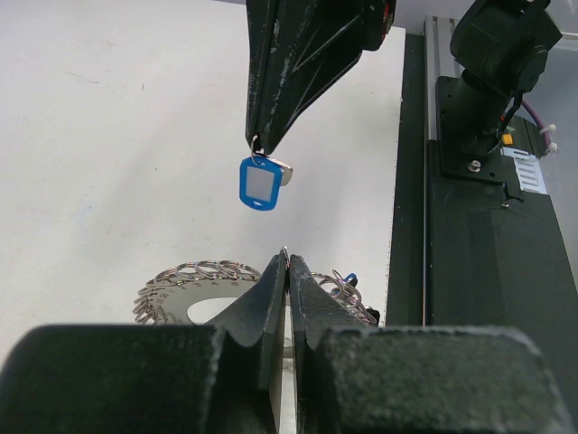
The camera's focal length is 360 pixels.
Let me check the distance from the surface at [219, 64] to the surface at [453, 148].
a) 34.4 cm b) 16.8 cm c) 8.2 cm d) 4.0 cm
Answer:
a
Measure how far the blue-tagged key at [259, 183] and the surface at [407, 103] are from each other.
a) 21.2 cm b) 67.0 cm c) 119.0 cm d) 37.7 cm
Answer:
d
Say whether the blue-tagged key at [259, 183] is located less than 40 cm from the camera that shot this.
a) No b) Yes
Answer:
b
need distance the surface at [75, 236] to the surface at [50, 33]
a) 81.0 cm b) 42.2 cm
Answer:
b
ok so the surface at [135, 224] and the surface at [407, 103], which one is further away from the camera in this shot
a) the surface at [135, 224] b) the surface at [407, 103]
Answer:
b
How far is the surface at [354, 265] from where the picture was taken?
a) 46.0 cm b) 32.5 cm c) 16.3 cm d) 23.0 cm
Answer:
b
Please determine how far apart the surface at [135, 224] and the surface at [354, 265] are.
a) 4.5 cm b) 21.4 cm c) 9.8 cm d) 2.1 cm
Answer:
b
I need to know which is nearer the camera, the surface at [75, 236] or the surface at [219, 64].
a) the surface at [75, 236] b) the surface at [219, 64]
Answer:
a
